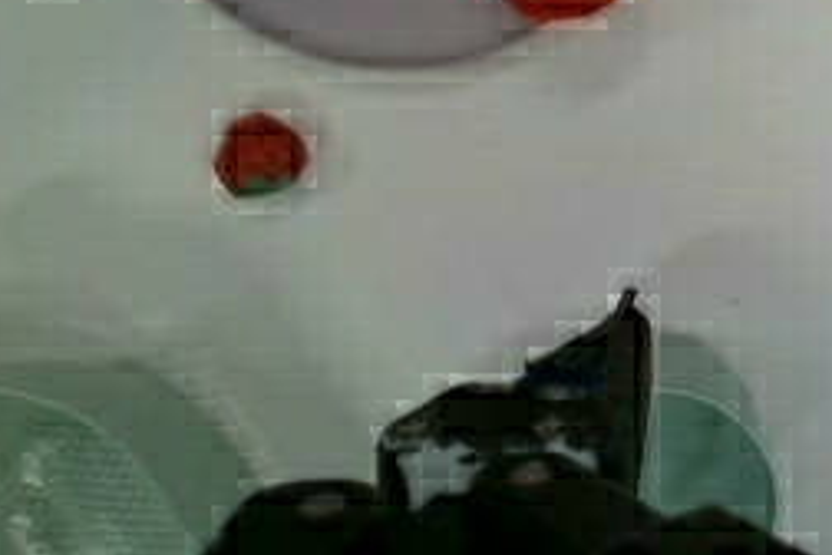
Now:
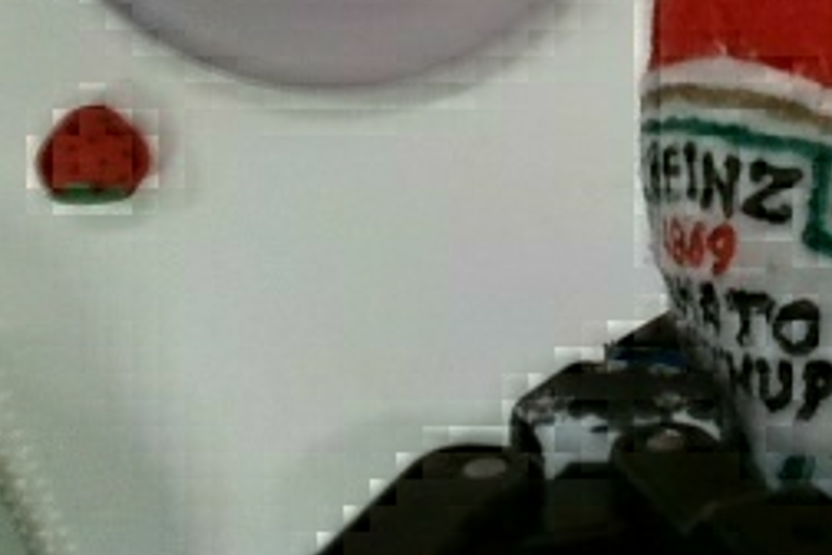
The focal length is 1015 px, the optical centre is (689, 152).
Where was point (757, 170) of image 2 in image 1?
moved
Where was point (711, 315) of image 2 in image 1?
moved
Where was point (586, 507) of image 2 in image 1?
on the gripper
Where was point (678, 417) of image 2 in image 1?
on the gripper
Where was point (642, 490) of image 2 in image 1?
on the gripper
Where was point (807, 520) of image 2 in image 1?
on the gripper
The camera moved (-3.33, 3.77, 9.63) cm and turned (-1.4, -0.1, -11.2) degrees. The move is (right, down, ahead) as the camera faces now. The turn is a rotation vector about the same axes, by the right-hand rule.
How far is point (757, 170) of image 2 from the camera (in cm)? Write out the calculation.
In image 1: it moved, so can't triangulate
Depth ≈ 12.6 cm
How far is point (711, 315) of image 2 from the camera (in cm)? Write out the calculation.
In image 1: it moved, so can't triangulate
Depth ≈ 12.9 cm
